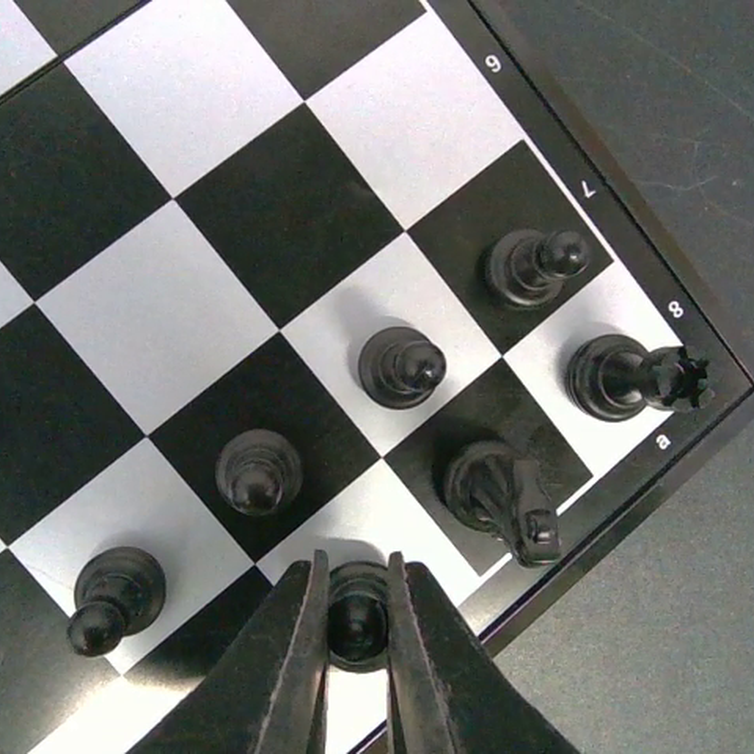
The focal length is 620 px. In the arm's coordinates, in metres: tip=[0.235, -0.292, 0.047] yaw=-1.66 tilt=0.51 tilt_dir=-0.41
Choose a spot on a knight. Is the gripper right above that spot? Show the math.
Knight: pixel (503, 495)
Going straight down, the gripper lands at: (360, 594)
Offset right in the image ≈ 0.025 m
Offset up in the image ≈ 0.014 m
Image right, in the arm's axes = (cos(yaw), sin(yaw)) = (cos(-1.66), sin(-1.66)) = (-0.089, -0.996)
Image up, in the arm's axes = (-sin(yaw), cos(yaw)) = (0.996, -0.089)
Move = offset right * image right + offset up * image up = 0.025 * (-0.089, -0.996) + 0.014 * (0.996, -0.089) = (0.012, -0.026) m
Target = tip + move = (0.235, -0.292) + (0.012, -0.026) = (0.247, -0.318) m
Length of the move = sqrt(0.012^2 + (-0.026)^2) = 0.029 m
Lined up (within 0.02 m)? 0.029 >= 0.02, so no
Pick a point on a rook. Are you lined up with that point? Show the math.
Rook: pixel (629, 377)
Going straight down, the gripper lands at: (360, 594)
Offset right in the image ≈ 0.050 m
Offset up in the image ≈ 0.034 m
Image right, in the arm's axes = (cos(yaw), sin(yaw)) = (cos(-1.66), sin(-1.66)) = (-0.089, -0.996)
Image up, in the arm's axes = (-sin(yaw), cos(yaw)) = (0.996, -0.089)
Move = offset right * image right + offset up * image up = 0.050 * (-0.089, -0.996) + 0.034 * (0.996, -0.089) = (0.029, -0.053) m
Target = tip + move = (0.235, -0.292) + (0.029, -0.053) = (0.264, -0.345) m
Length of the move = sqrt(0.029^2 + (-0.053)^2) = 0.060 m
Lined up (within 0.02 m)? 0.060 >= 0.02, so no
